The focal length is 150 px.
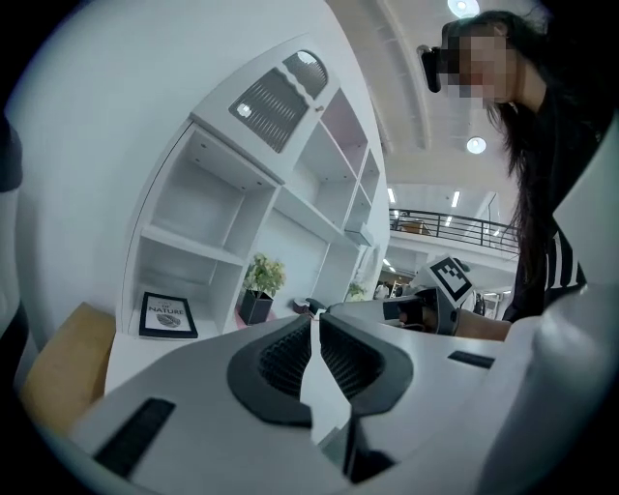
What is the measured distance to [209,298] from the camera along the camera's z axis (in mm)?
489

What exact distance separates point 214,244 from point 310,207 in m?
0.408

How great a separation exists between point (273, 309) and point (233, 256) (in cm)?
49.5

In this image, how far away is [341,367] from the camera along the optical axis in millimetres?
78

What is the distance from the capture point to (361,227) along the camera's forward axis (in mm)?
702

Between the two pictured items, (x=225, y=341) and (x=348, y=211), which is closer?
(x=225, y=341)

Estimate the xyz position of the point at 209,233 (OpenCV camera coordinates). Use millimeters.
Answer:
(-390, -45, 498)

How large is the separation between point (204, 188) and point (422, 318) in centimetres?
67.4

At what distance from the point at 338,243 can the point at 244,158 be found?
0.779 meters

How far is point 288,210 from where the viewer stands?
2.141 feet

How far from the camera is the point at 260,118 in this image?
0.310 m

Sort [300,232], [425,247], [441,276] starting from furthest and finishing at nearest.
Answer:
1. [425,247]
2. [300,232]
3. [441,276]

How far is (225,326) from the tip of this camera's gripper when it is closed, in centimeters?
41.2

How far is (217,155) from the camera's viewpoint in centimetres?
31.5

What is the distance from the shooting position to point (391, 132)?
3.815m

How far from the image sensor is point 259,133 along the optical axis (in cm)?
32.3

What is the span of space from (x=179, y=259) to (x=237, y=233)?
9.77 inches

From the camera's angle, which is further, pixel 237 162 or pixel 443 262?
pixel 237 162

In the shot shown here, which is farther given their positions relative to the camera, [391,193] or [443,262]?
[391,193]

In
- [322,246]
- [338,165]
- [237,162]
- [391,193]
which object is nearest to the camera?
[237,162]

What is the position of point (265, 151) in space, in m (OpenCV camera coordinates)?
(-0.122, -0.254, 0.346)

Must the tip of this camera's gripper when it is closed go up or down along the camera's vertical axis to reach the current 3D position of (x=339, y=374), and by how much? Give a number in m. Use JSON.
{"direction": "down", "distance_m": 0.035}

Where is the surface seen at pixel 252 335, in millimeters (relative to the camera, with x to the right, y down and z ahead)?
(-33, 53, 73)

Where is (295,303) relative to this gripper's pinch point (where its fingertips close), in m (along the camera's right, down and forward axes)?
(-0.098, 0.295, 0.728)

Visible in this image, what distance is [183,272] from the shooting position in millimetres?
446

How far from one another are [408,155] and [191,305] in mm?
6534

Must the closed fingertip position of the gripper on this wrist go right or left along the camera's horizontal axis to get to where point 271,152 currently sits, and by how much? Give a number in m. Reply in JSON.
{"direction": "left", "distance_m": 0.117}
